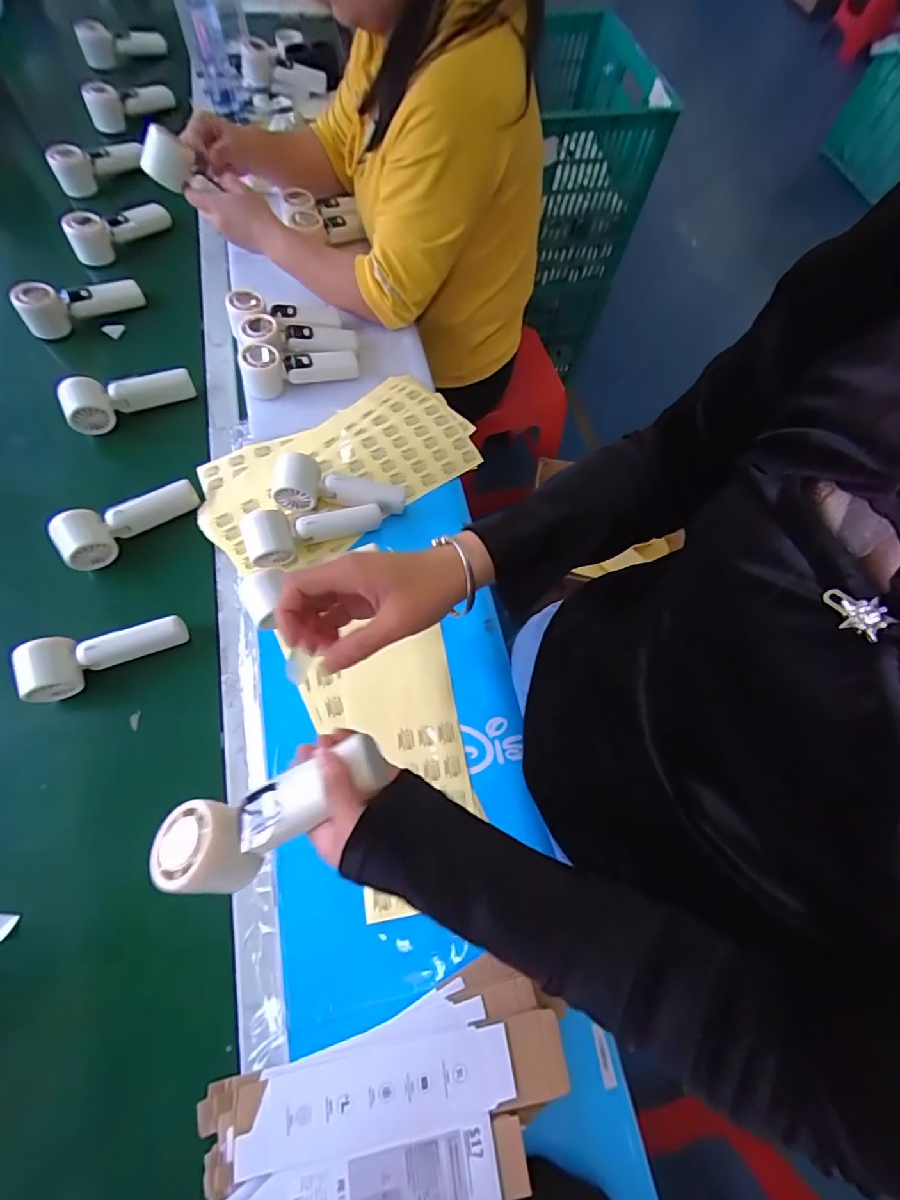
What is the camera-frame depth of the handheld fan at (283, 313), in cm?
75.8
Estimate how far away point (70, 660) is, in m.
0.53
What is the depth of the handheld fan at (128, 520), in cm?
62.2
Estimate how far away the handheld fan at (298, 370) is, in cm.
73.2
